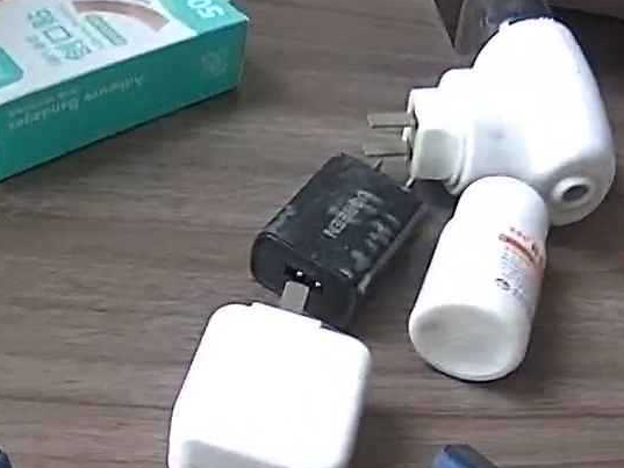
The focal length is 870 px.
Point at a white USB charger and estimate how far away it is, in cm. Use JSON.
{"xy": [269, 426], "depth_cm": 19.0}
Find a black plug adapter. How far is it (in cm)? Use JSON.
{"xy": [341, 236], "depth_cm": 24.1}
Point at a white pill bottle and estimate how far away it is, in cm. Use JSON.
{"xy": [483, 282], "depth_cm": 22.0}
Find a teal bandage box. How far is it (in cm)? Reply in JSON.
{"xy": [77, 56], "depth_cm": 26.7}
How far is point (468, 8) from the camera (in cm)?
30.9
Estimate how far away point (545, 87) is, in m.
0.26
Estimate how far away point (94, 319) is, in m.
0.24
